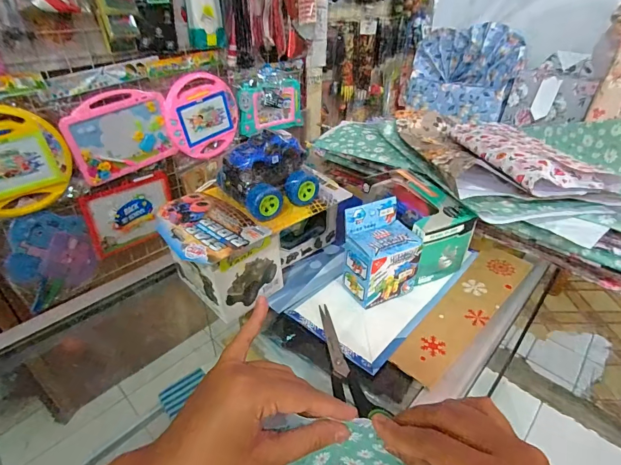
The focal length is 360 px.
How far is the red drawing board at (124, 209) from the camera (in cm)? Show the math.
Endpoints: (86, 223), (171, 194)
Actual span ≈ 31.6 cm
Span in the image = √((171 − 86)² + (223 − 194)²) = 90 px
Depth = focal length × actual span / span in the image = 360 × 31.6 / 90 = 126.4 cm
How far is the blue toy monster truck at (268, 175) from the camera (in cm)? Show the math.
Endpoints: (219, 187), (304, 150)
Actual span ≈ 10.4 cm
Span in the image = √((304 − 219)² + (187 − 150)²) = 93 px
Depth = focal length × actual span / span in the image = 360 × 10.4 / 93 = 40.3 cm
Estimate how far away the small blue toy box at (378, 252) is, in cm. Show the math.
Endpoints: (383, 199), (382, 303)
Actual span ≈ 12.1 cm
Span in the image = √((383 − 382)² + (303 − 199)²) = 104 px
Depth = focal length × actual span / span in the image = 360 × 12.1 / 104 = 41.9 cm
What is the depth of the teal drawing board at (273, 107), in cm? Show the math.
Endpoints: (238, 111), (300, 103)
Actual span ≈ 25.4 cm
Span in the image = √((300 − 238)² + (111 − 103)²) = 63 px
Depth = focal length × actual span / span in the image = 360 × 25.4 / 63 = 145.1 cm
